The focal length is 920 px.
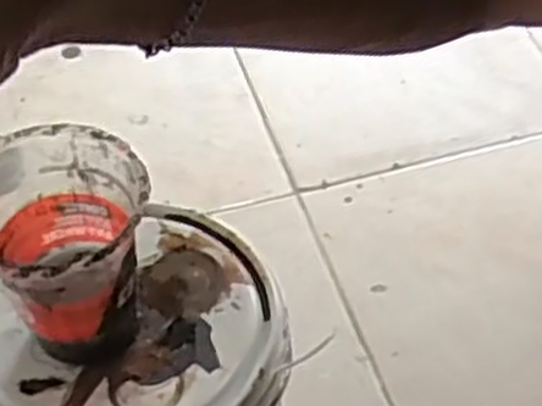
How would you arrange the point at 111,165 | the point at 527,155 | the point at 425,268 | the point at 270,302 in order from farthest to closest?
the point at 527,155, the point at 425,268, the point at 270,302, the point at 111,165

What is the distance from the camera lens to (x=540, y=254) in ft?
2.55

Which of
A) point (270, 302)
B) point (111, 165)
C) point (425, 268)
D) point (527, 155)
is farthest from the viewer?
point (527, 155)

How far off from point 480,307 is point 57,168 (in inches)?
15.82

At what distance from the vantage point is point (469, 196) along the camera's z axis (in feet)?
2.66

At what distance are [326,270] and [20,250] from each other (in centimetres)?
33.3

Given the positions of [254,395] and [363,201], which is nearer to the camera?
[254,395]

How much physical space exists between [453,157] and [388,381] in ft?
0.80

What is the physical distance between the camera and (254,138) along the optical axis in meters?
0.86

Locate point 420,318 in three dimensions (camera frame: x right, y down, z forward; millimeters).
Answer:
(120, 93, 734)

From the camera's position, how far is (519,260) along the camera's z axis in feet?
2.53

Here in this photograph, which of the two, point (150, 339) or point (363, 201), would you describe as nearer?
point (150, 339)

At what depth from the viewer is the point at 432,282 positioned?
75.7 cm

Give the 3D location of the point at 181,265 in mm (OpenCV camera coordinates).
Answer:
(-52, 36, 526)

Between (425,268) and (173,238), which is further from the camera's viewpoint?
(425,268)

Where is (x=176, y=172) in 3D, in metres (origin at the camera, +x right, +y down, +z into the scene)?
(-0.087, -0.028, 0.844)

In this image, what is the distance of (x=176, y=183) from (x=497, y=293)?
11.81 inches

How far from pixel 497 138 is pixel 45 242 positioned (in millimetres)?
508

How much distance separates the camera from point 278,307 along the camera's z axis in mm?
515

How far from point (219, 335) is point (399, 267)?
30.3 cm

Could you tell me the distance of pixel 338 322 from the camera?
730mm

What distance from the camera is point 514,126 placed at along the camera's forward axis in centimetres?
87.3

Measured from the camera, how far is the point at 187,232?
0.55 meters
